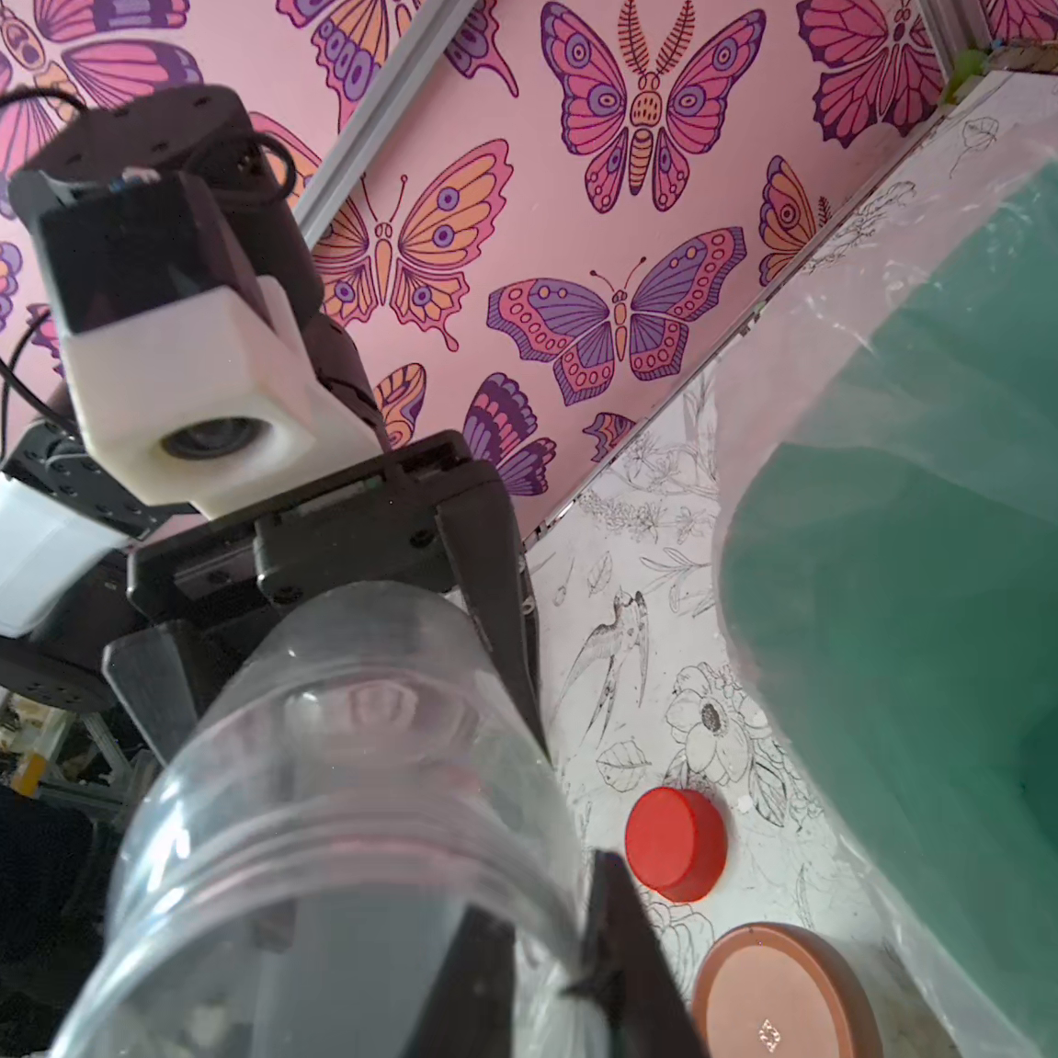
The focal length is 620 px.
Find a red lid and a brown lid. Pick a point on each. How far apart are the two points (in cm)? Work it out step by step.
Red lid: at (673, 821), depth ≈ 44.5 cm
Brown lid: at (783, 1013), depth ≈ 27.1 cm
Gap across the image ≈ 1.5 cm
Depth gap = 44.5 - 27.1 = 17.4 cm
Total distance = √(gap across the image² + depth gap²) = √(1.5² + 17.4²) = 17.5 cm
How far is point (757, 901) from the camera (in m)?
0.409
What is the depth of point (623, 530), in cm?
66.8
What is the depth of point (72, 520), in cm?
26.2
